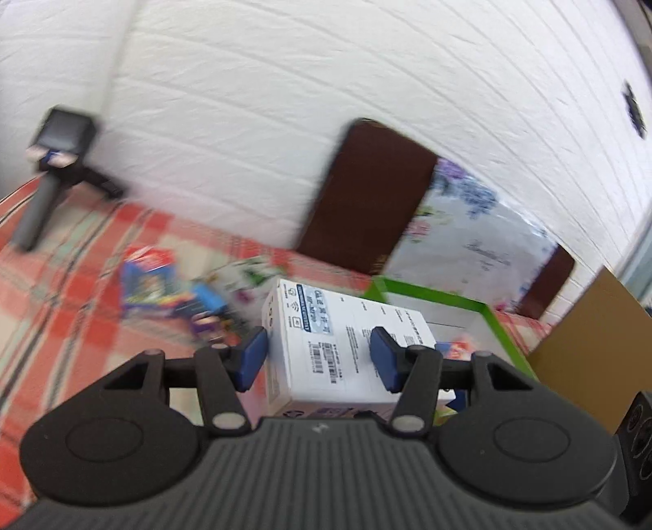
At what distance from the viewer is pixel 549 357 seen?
0.38 m

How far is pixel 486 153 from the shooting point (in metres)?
0.47

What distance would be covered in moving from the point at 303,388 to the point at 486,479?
0.09 m

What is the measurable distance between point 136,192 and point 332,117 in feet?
1.07

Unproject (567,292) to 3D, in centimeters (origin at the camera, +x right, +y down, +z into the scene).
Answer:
(84.7, 10.0, 76.7)

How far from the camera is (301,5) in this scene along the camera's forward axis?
0.30 metres

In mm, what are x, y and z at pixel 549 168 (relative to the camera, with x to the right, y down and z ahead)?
(515, -210, 507)

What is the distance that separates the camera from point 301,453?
52mm

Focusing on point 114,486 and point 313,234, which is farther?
point 313,234

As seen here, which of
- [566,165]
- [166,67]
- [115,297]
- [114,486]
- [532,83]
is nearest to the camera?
[114,486]

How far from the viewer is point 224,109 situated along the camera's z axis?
376 millimetres

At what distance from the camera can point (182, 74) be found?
0.33 meters

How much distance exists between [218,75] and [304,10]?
0.15 meters

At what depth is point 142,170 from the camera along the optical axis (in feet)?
1.31

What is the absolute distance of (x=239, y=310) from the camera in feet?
1.00

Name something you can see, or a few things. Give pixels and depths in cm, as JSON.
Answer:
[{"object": "red-checked woven cloth", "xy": [73, 294], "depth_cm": 23.4}]

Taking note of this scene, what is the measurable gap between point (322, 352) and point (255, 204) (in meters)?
0.37

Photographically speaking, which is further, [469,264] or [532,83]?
[469,264]
